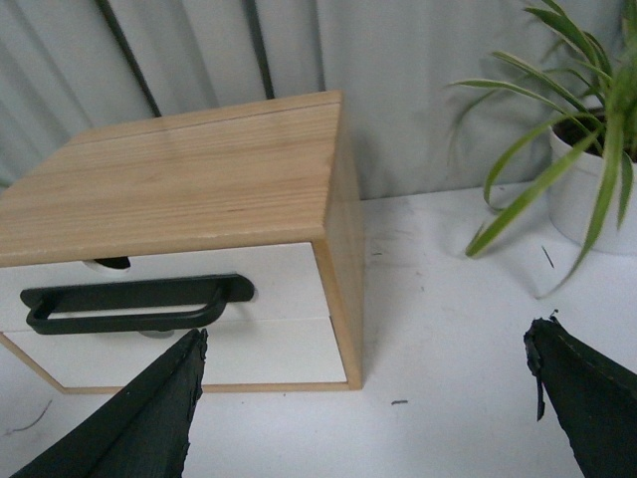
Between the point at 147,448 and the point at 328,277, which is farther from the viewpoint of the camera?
the point at 328,277

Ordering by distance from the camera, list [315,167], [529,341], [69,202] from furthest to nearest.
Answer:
[69,202] > [315,167] > [529,341]

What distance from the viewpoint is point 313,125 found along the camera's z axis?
398 millimetres

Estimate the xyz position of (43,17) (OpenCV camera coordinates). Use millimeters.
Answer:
(-318, -261, 454)

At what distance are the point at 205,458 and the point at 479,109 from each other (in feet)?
1.640

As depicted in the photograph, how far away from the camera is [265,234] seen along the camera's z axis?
0.874 ft

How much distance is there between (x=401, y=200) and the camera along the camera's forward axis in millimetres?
614

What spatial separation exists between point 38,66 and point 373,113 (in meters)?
0.434

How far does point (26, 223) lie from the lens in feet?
1.117

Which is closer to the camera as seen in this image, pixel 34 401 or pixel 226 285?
pixel 226 285

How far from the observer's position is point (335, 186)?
1.055ft

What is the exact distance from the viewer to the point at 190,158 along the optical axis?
15.34 inches

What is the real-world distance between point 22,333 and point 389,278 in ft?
1.282

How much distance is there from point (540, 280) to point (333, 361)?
0.867ft

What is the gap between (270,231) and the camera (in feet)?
0.869

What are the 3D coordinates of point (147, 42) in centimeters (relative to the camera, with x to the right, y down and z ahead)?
(-20.3, -23.9, 46.5)

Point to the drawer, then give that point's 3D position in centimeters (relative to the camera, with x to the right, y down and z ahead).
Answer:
[285, 275], at (-2.4, 2.3, 28.8)

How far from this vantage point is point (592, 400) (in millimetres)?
79
